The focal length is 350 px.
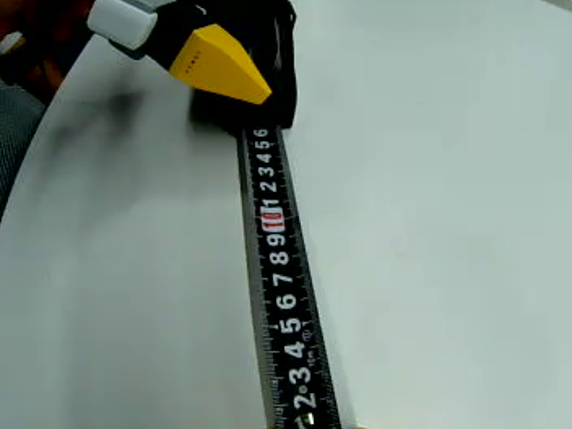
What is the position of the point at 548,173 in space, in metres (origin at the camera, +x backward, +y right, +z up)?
(-0.183, 0.175, 0.035)

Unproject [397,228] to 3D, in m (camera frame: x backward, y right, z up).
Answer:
(-0.164, 0.055, -0.006)

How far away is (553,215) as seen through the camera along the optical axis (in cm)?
16.5

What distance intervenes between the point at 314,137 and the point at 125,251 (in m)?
0.123

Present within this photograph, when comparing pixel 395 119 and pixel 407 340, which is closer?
pixel 407 340

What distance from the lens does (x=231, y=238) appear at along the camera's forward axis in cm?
16.7

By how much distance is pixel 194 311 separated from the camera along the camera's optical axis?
147 mm

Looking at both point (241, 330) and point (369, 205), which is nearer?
point (241, 330)

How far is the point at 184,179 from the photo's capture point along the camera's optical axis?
0.190m

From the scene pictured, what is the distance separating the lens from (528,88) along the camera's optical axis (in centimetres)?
23.7

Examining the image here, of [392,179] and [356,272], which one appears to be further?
[392,179]

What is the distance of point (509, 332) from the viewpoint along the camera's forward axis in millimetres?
131

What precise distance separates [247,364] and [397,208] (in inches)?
4.13

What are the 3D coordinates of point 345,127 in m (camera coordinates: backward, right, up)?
(-0.203, 0.035, 0.054)

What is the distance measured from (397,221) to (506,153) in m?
0.103

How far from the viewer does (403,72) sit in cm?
23.7

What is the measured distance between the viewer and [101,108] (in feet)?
0.794

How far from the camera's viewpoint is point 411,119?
0.678ft

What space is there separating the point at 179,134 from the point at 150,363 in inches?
5.52

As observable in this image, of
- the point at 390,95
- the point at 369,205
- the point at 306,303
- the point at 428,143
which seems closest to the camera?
the point at 306,303

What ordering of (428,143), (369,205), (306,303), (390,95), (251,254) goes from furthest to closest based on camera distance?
(390,95), (428,143), (369,205), (251,254), (306,303)

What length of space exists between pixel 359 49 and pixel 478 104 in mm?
104

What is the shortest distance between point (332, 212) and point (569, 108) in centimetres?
26.4
